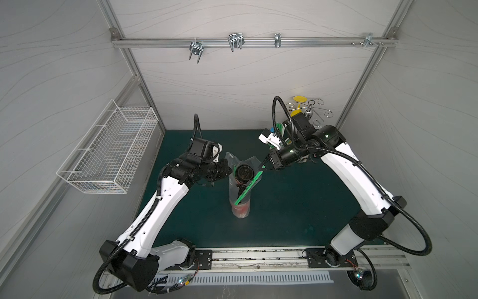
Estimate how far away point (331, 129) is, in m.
0.49
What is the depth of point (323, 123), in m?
0.88
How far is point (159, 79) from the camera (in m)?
0.98
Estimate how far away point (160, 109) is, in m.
1.14
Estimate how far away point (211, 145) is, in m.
0.58
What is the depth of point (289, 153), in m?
0.56
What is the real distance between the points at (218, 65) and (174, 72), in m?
0.23
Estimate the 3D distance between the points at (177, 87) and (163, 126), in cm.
33.4
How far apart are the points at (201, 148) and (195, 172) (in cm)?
8.0
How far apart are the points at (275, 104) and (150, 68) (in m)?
0.73
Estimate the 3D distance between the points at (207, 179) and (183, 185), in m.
0.14
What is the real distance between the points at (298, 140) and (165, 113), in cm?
91.6
